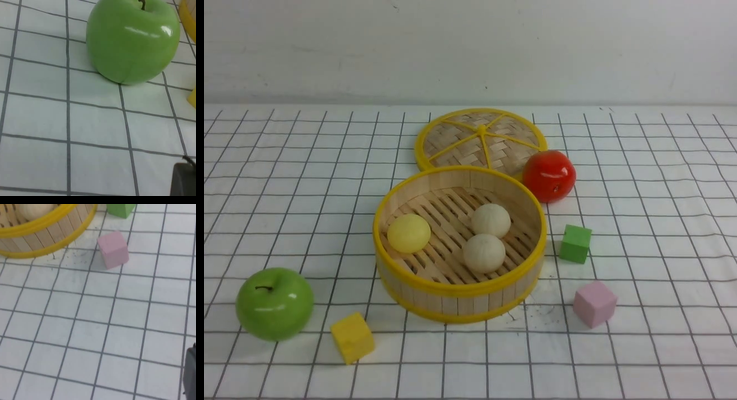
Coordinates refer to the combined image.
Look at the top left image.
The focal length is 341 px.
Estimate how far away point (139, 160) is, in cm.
25.3
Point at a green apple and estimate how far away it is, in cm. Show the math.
Pixel: (132, 36)
Edge pixels: (89, 17), (173, 57)
Apparent size = √((173 - 89)² + (57 - 17)²) = 93 px
Physical size ≈ 7.8 cm
Depth = focal length × physical size / apparent size = 341 × 7.8 / 93 = 28.6 cm
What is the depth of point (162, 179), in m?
0.247
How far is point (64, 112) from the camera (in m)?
0.264
